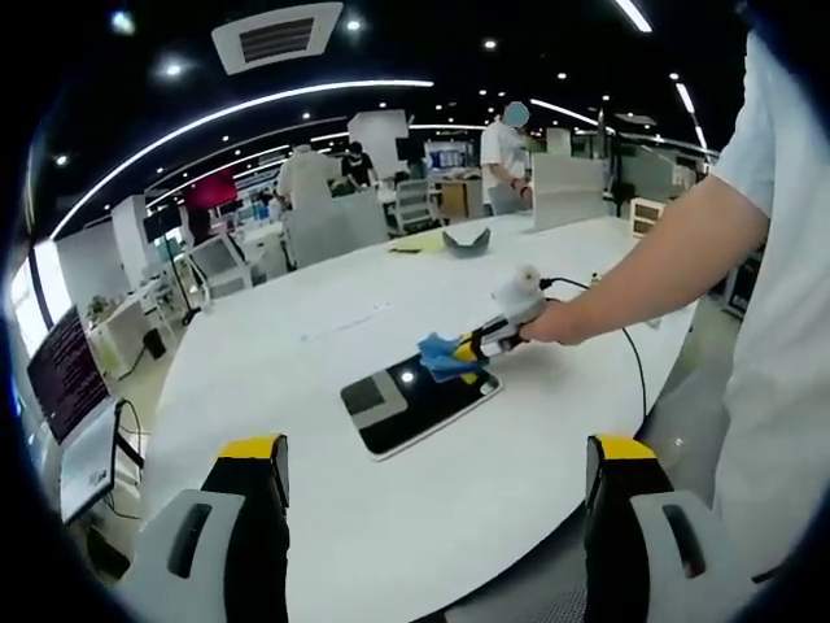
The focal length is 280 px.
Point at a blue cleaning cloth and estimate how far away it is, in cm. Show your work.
Pixel: (436, 349)
Endpoints: (423, 340), (463, 373)
Apparent size = √((463 − 423)² + (373 − 340)²) = 52 px
Actual size ≈ 9.3 cm
Distance = focal length × actual size / apparent size = 280 × 9.3 / 52 = 50.1 cm
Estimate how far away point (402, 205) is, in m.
2.957
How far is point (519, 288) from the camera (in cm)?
36.8
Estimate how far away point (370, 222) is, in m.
1.251
